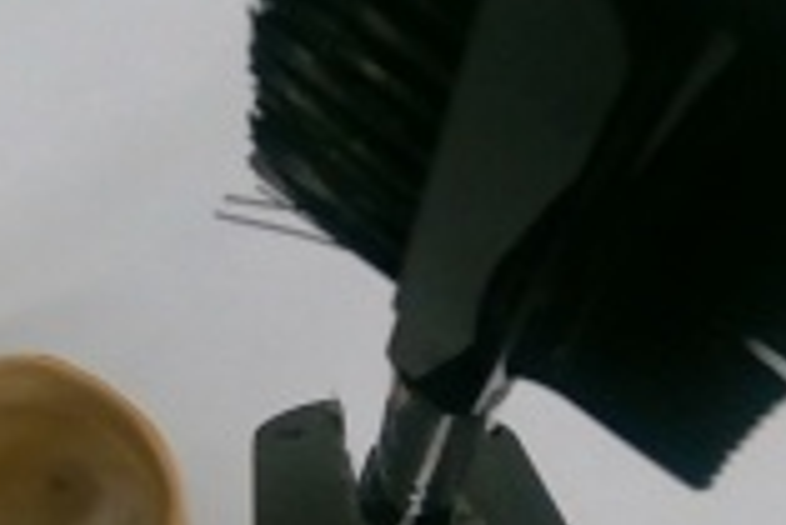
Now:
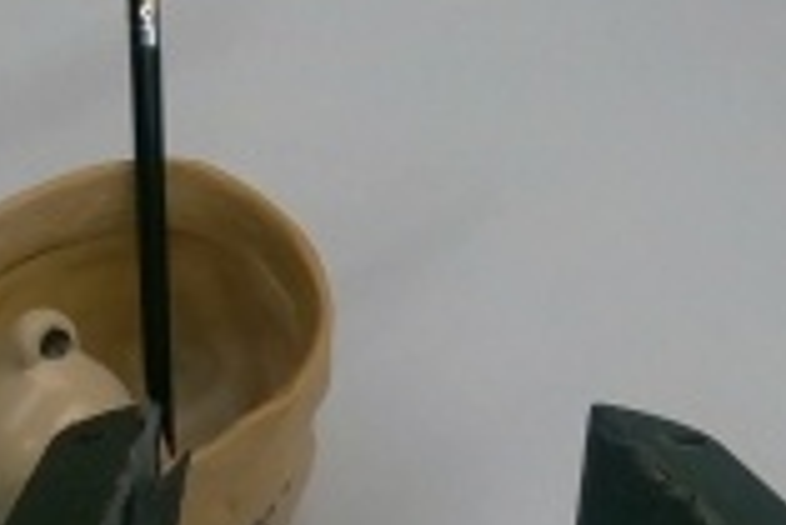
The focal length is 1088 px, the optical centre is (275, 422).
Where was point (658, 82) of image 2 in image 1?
hidden
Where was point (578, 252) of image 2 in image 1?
hidden
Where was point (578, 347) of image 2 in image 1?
hidden
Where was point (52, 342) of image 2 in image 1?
out of view
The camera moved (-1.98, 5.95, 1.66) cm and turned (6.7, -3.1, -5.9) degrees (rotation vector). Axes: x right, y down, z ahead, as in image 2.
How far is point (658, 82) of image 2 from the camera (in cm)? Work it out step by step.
Match in image 1: hidden, so can't triangulate
Estimated depth ≈ 34.4 cm
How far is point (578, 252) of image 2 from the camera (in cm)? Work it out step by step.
Match in image 1: hidden, so can't triangulate
Estimated depth ≈ 30.8 cm
